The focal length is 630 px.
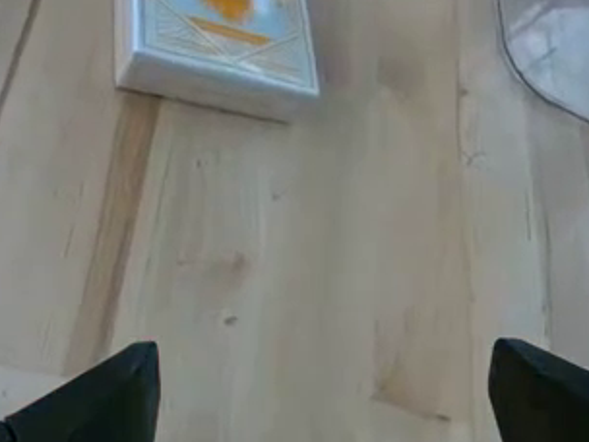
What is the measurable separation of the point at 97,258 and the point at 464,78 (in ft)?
0.660

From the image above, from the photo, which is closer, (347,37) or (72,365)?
(72,365)

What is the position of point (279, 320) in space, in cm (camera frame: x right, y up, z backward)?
(-0.5, -3.2, -19.6)

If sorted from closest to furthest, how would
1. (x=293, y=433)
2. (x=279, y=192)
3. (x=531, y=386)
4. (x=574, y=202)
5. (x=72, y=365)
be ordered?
1. (x=531, y=386)
2. (x=72, y=365)
3. (x=293, y=433)
4. (x=279, y=192)
5. (x=574, y=202)

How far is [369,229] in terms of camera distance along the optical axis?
0.231 meters

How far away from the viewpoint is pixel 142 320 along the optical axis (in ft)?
0.567

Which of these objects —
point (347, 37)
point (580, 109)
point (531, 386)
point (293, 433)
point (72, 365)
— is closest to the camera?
point (531, 386)

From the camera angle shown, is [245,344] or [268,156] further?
[268,156]

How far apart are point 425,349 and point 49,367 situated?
0.128m

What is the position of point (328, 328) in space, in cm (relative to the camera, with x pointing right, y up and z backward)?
(1.1, -3.5, -20.4)

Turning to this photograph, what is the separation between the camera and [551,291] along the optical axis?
0.899 feet

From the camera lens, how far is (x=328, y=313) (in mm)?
207

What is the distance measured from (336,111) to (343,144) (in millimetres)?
14

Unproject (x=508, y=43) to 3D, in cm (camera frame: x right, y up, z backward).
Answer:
(11.0, 9.1, -33.2)

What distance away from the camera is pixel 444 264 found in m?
0.246

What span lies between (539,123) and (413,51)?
82 millimetres

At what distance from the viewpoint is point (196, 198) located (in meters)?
0.198

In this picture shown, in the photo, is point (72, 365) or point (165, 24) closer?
point (72, 365)

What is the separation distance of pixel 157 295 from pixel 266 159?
2.58 inches

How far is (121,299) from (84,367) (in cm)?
2.1

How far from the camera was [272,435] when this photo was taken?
7.08 inches

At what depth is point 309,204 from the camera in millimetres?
221

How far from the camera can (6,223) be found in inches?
6.43
